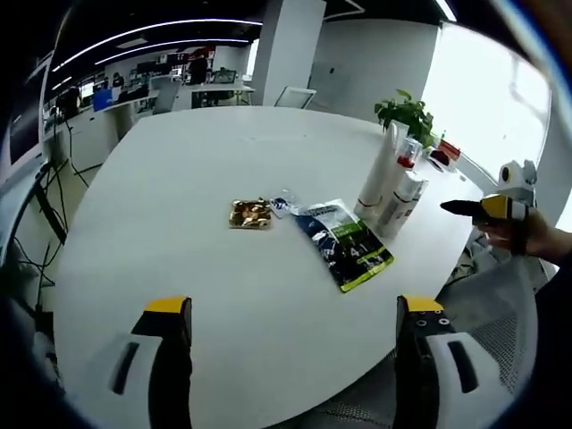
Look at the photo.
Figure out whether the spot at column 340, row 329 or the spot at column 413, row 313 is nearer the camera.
the spot at column 413, row 313
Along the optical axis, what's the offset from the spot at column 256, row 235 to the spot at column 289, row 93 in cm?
81.9 centimetres
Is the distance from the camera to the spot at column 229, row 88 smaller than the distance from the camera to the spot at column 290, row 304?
no
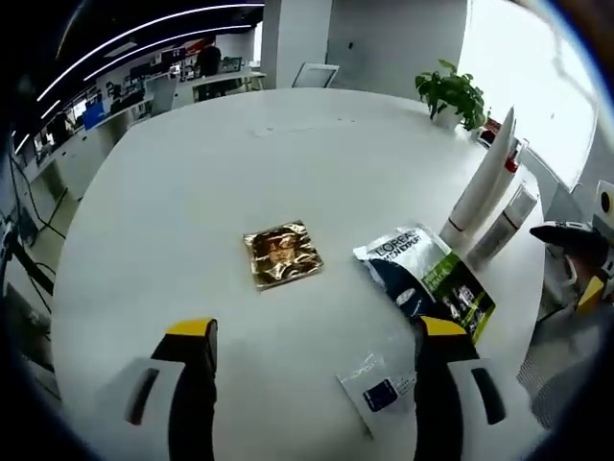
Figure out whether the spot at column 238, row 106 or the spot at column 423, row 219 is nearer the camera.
the spot at column 423, row 219
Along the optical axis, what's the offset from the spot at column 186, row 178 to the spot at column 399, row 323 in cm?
-11.7 centimetres
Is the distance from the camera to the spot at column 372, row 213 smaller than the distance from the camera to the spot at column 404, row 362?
no
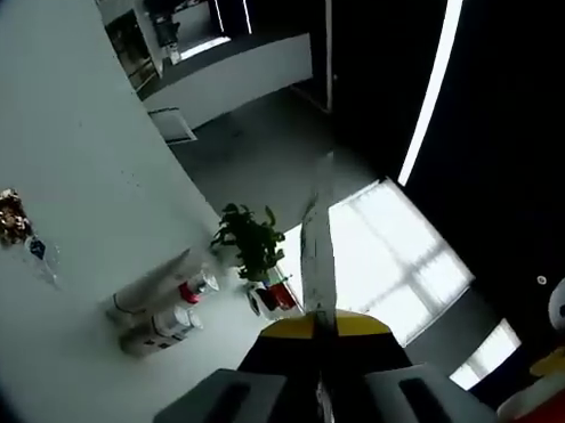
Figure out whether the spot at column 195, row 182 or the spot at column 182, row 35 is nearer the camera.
the spot at column 195, row 182
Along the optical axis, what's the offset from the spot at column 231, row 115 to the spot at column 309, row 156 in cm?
-50.4 centimetres
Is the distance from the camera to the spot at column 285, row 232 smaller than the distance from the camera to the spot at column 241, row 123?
yes
